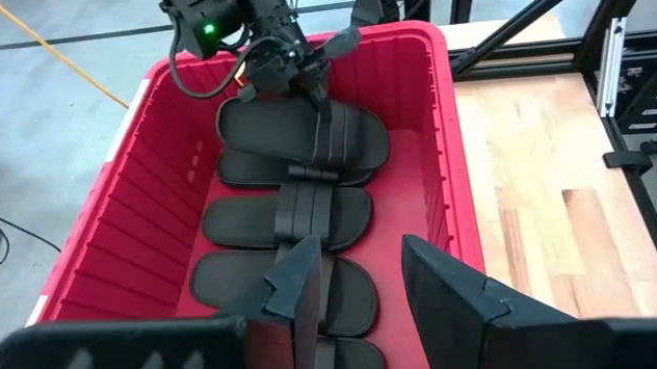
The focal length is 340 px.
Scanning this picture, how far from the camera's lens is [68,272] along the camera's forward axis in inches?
13.94

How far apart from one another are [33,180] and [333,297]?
2.348 m

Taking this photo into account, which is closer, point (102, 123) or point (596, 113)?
point (596, 113)

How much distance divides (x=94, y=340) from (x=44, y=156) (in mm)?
2688

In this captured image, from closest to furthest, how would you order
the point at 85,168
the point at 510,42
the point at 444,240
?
the point at 444,240 → the point at 510,42 → the point at 85,168

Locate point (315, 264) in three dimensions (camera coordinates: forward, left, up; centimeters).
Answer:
(8.5, 0.3, -2.0)

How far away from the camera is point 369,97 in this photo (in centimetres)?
54.9

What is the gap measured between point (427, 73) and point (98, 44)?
10.008ft

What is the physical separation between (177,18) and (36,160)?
237.3cm

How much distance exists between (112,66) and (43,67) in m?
0.684

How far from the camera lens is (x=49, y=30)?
2.861 m

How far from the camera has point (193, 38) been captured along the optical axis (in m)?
0.366

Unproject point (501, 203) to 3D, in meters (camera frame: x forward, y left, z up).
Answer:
(0.511, -0.265, -0.029)

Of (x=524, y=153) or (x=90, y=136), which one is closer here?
(x=524, y=153)

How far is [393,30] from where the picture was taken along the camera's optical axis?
1.500 feet

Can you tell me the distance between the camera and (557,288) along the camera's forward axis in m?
0.436

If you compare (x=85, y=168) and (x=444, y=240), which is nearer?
(x=444, y=240)

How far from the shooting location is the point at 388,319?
445 millimetres

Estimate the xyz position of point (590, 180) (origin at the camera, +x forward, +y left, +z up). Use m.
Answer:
(0.502, -0.397, 0.006)

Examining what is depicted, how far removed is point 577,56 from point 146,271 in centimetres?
78.8

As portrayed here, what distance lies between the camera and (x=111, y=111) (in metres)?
2.165

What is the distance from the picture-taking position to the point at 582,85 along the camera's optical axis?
592 mm

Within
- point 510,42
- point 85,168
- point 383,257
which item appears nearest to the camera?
point 383,257
